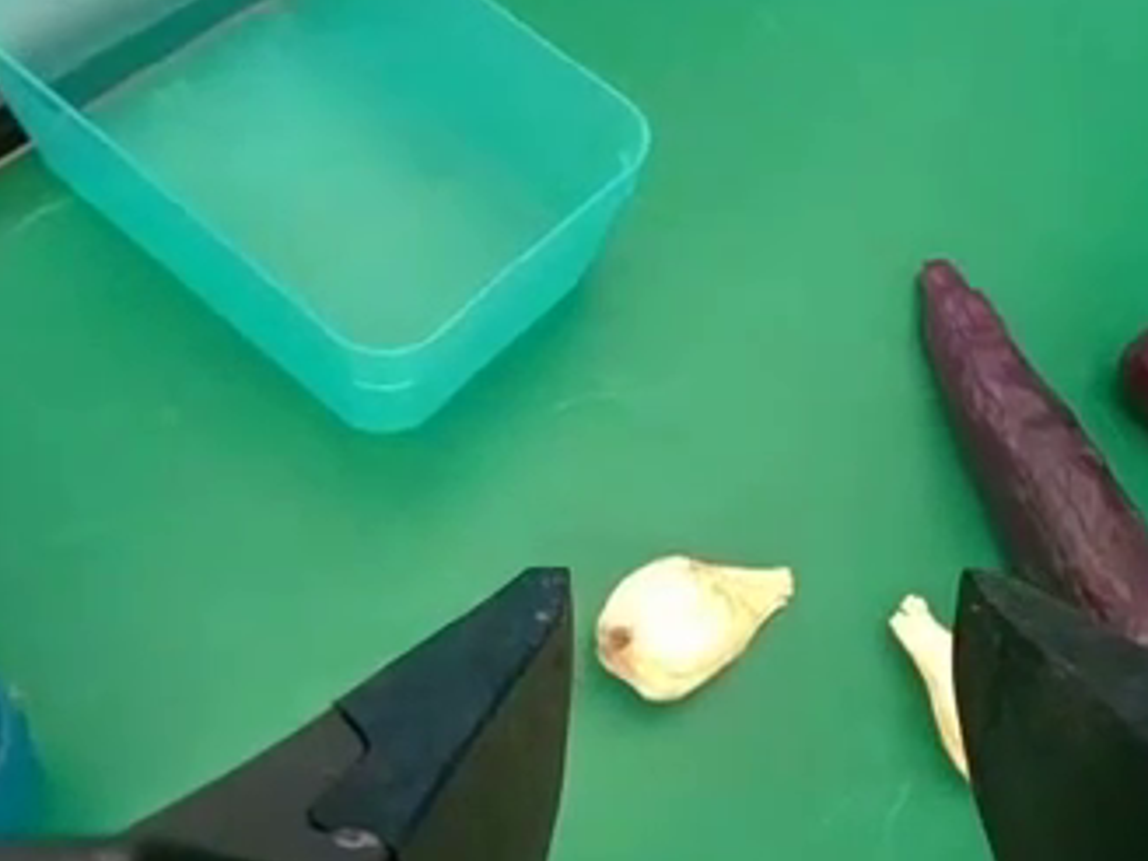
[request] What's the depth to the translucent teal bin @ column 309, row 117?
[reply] 401 mm
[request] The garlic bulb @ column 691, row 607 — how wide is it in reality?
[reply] 44 mm
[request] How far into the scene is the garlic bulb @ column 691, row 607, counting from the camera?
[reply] 315 mm
